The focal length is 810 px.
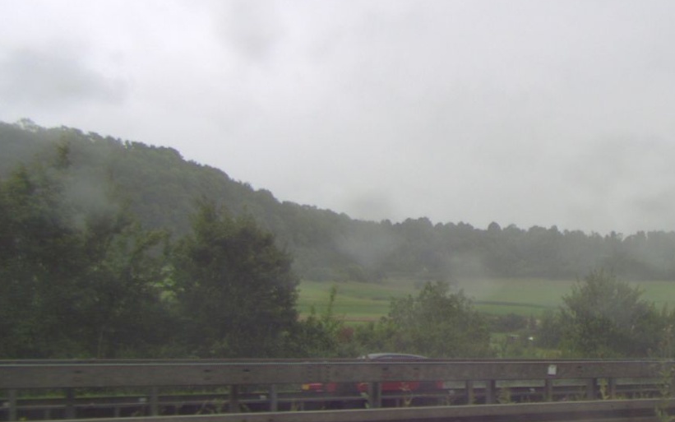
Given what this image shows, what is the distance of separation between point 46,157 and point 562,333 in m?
24.0

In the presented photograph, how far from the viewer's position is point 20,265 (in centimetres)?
2979

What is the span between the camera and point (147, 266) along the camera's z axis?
31355 mm

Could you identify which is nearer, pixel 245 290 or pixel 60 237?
pixel 60 237

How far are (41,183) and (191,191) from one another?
206 inches

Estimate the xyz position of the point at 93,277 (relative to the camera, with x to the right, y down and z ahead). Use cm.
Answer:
(-863, 242, 3115)

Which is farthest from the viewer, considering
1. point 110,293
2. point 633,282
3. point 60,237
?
point 633,282

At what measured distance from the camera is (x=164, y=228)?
31.0 metres

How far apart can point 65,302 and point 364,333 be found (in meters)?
11.7

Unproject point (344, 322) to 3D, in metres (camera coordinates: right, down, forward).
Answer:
(0.35, 4.64, 35.62)

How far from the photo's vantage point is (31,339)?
29.6 meters

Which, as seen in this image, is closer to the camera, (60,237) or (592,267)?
(60,237)

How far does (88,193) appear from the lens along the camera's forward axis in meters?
31.0

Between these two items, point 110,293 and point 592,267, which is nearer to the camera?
point 110,293

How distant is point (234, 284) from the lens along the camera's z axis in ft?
105

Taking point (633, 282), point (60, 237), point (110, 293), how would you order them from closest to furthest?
point (60, 237) → point (110, 293) → point (633, 282)

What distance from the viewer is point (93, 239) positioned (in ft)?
101

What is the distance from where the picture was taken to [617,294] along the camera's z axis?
38881mm

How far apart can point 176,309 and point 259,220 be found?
183 inches

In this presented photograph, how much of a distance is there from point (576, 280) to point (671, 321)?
545 cm

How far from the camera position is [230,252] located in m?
33.0

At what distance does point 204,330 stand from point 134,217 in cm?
519

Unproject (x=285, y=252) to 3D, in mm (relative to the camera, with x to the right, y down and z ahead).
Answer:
(-1976, 1608, 33361)
